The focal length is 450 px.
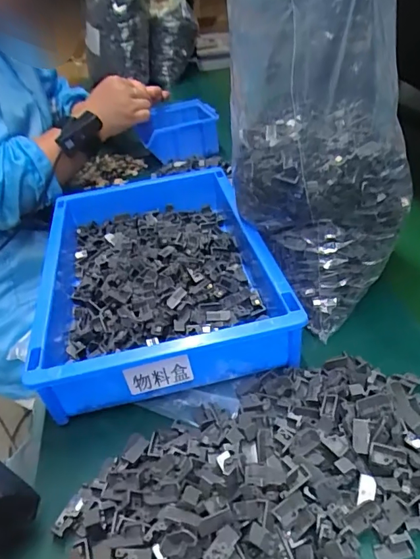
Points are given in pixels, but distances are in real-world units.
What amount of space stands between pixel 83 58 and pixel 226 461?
1396mm

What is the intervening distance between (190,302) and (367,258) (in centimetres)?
16.4

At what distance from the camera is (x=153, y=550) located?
258 mm

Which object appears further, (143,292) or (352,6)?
(143,292)

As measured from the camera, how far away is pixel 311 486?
0.27 m

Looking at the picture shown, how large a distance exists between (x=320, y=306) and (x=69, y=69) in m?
1.45

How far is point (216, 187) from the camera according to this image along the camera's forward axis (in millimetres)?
547

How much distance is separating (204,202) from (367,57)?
0.28 meters

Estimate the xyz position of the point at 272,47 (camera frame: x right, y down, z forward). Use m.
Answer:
(0.052, -0.194, 0.372)

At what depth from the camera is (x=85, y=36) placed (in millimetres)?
1287

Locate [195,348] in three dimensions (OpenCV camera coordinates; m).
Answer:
(-0.010, 0.050, 0.323)

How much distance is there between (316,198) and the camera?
365mm

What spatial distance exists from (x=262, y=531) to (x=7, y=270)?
0.62 m

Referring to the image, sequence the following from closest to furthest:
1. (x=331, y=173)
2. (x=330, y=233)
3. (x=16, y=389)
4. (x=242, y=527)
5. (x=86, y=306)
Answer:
(x=242, y=527), (x=331, y=173), (x=330, y=233), (x=86, y=306), (x=16, y=389)

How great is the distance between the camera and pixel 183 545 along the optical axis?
258 millimetres

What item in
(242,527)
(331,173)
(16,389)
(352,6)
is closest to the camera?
(242,527)

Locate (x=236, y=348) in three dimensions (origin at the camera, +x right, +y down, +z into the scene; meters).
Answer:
(0.020, 0.052, 0.334)

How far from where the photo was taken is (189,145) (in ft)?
2.51

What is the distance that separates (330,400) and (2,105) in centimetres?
67.0

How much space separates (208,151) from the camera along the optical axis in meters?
0.76

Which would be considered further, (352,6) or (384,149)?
(384,149)

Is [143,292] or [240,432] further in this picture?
[143,292]

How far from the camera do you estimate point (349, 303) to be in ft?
1.33
